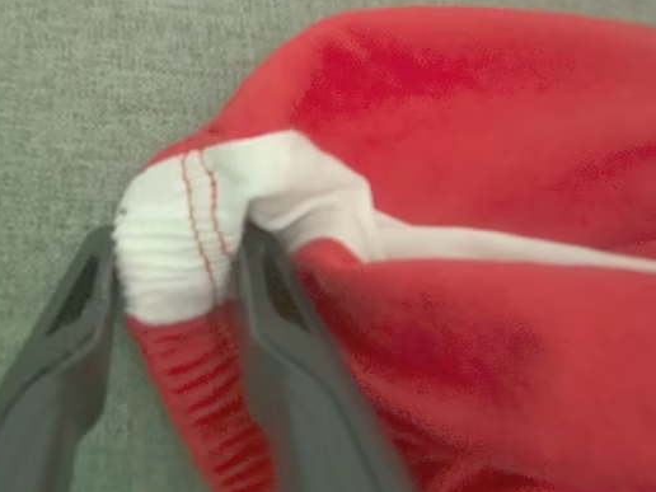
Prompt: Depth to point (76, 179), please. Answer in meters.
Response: 0.101m

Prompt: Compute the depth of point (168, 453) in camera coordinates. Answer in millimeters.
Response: 98mm

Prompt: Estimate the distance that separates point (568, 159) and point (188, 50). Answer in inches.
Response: 2.8in

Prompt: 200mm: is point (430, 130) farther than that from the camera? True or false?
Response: false

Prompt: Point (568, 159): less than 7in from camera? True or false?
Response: true

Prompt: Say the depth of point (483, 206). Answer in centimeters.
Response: 11.5cm

